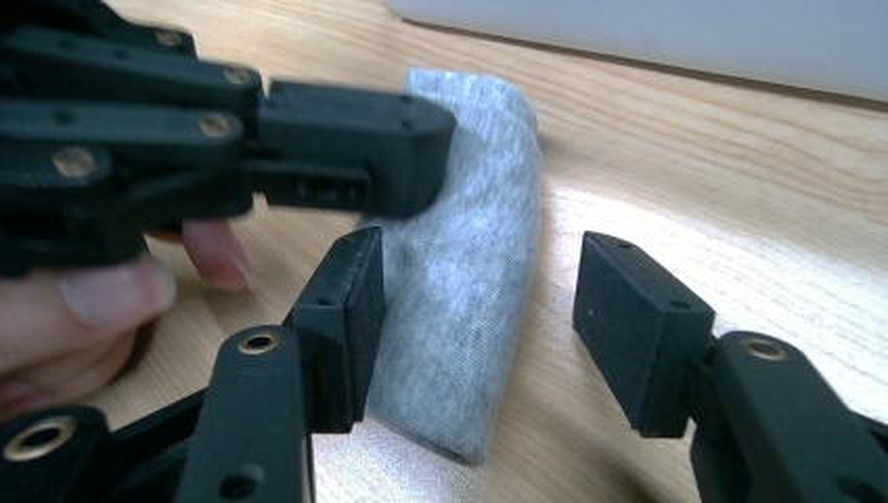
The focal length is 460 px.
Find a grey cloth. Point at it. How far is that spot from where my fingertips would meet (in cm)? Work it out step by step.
Where the fingertips would meet: at (479, 277), depth ≈ 11.2 cm
Grey cloth: at (461, 250), depth ≈ 9.3 cm
Forward = object depth - fingertip depth = 9.3 - 11.2 = -1.9 cm
Right of the fingertips ≈ -0.5 cm
Down from the fingertips ≈ -0.7 cm
Total distance = sqrt(forward^2 + right^2 + down^2) = sqrt((-1.9)^2 + (-0.5)^2 + (-0.7)^2) = 2.1 cm
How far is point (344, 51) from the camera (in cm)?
20.0
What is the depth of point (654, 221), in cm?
11.7
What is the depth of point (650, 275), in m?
0.075
